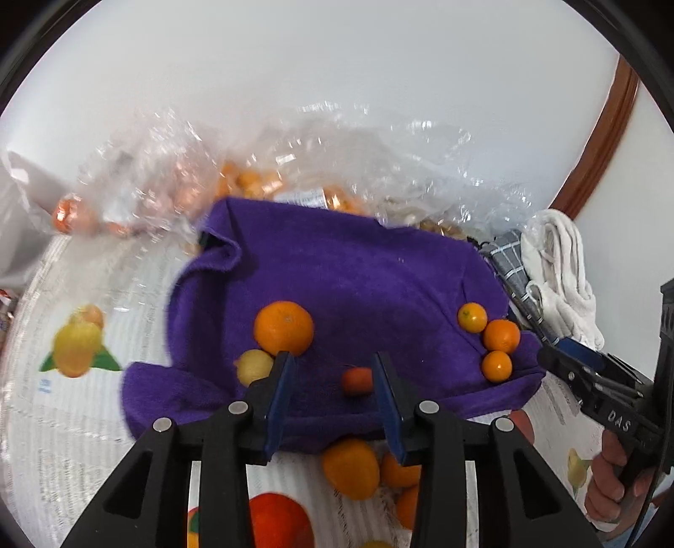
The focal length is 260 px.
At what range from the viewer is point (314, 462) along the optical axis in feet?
0.45

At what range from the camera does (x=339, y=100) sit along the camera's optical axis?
26.5cm

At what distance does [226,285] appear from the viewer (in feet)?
0.65

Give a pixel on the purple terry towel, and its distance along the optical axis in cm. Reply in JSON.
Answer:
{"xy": [358, 278], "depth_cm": 25.3}

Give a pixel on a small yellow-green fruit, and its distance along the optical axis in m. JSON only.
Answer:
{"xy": [252, 366], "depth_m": 0.146}

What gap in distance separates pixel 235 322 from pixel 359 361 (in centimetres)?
9.8

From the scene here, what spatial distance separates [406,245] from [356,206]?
0.245ft

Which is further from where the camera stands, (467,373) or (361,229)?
(361,229)

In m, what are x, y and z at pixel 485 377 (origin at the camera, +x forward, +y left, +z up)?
(0.216, -0.149, -0.084)

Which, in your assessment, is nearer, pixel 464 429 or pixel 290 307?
pixel 464 429

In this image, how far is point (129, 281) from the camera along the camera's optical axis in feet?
0.57

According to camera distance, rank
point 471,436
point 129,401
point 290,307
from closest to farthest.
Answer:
point 471,436 < point 129,401 < point 290,307

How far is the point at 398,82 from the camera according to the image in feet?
0.83

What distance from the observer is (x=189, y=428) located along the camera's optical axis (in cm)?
6.6

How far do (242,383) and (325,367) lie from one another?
6.1cm

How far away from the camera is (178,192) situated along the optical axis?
200 mm

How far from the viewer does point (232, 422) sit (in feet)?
0.22

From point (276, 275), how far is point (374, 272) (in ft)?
0.33

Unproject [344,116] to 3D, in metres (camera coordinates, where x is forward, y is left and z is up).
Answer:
(0.265, -0.013, 0.216)
